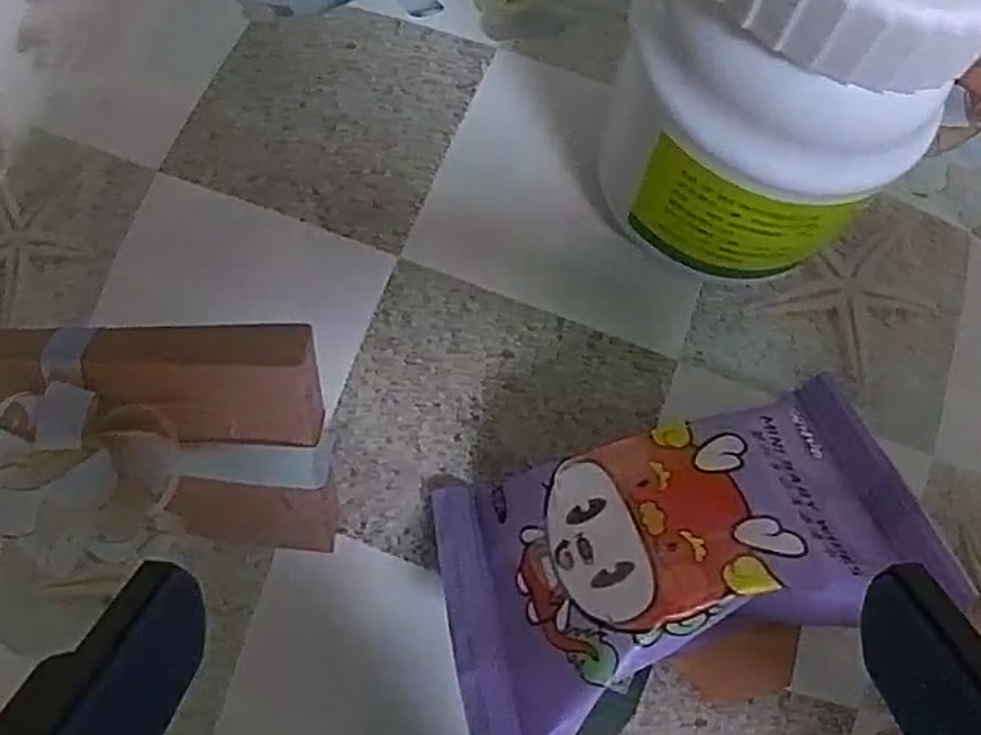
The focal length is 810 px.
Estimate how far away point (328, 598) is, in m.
0.16
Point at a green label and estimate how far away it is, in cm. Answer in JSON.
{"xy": [716, 226], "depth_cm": 14.4}
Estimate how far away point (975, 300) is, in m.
0.18
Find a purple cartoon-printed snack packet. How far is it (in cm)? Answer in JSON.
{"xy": [585, 568], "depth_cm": 13.3}
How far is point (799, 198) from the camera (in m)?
0.12
